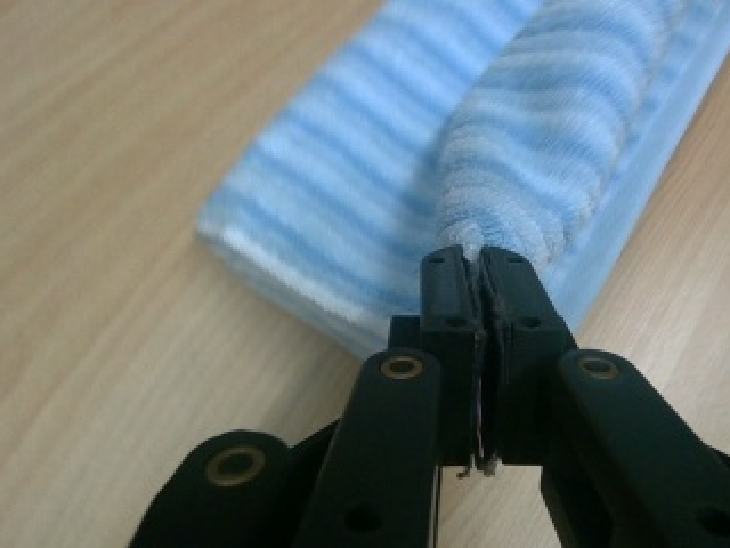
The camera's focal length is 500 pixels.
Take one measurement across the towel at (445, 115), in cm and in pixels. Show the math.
Real size ≈ 13.4 cm
Opposite edges: (336, 53), (633, 223)
Size in the image = √((633 - 336)² + (223 - 53)²) = 342 px
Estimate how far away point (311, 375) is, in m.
0.17
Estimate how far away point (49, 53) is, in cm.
21.2
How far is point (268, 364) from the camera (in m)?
0.17
